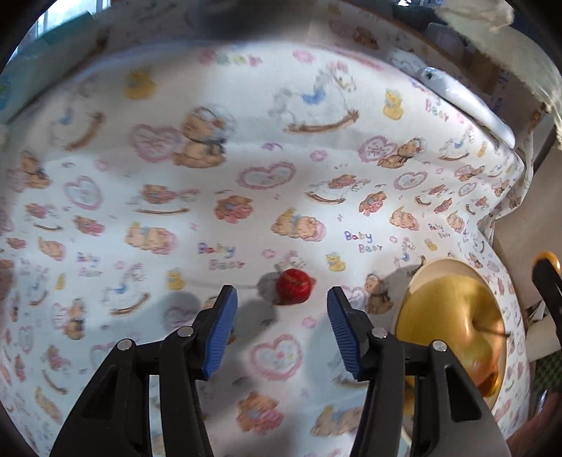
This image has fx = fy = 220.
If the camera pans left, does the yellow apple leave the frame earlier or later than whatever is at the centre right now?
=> earlier
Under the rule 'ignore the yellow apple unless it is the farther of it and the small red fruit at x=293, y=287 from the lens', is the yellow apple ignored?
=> yes
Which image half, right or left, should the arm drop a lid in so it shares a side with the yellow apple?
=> right
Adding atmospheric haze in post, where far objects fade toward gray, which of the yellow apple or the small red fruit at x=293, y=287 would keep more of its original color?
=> the yellow apple
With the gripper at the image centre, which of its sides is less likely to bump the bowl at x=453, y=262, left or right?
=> left
